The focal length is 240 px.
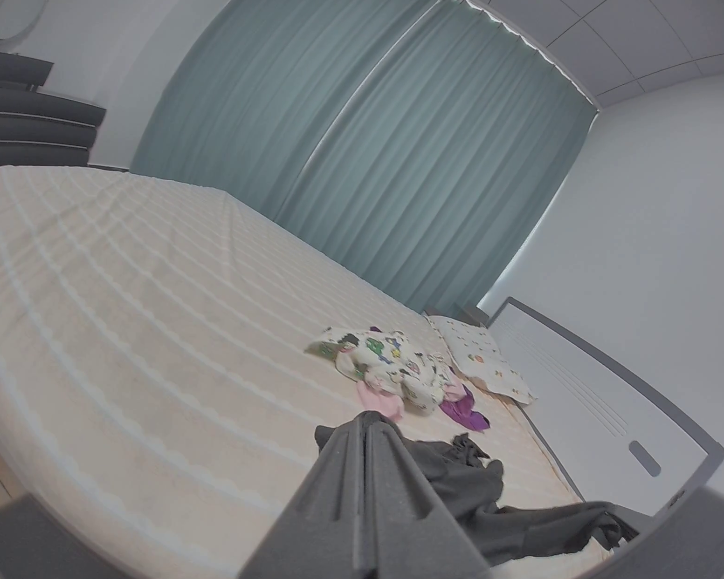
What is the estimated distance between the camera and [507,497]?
376mm

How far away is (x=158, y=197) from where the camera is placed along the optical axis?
67.3cm

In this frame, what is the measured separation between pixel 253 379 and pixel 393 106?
188.8 centimetres

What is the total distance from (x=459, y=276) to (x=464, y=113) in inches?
49.10

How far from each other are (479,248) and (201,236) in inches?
70.12

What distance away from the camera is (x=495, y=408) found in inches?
32.34

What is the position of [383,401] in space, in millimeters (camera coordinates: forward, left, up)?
(449, -43, -222)

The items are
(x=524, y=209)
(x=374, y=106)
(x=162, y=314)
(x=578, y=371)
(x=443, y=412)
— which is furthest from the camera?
(x=524, y=209)

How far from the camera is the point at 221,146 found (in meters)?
1.581

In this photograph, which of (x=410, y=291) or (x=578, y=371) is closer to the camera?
(x=578, y=371)

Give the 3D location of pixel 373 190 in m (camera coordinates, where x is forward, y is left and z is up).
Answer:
(1.660, -0.083, 0.708)

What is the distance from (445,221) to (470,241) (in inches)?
9.75

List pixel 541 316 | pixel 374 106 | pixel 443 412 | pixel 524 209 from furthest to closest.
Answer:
pixel 524 209
pixel 374 106
pixel 541 316
pixel 443 412

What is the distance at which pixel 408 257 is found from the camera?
5.844 ft

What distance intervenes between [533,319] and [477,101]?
5.246ft

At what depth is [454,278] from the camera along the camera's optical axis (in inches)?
71.70

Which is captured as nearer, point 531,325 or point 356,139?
point 531,325

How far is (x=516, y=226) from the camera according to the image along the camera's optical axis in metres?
1.672

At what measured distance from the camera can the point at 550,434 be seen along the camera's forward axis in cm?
71.4

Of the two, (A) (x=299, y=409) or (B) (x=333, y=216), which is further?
(B) (x=333, y=216)

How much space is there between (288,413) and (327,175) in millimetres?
1661

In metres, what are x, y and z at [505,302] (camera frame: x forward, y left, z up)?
(1.486, -0.967, -0.080)

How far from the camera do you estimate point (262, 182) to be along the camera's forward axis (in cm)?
165.6
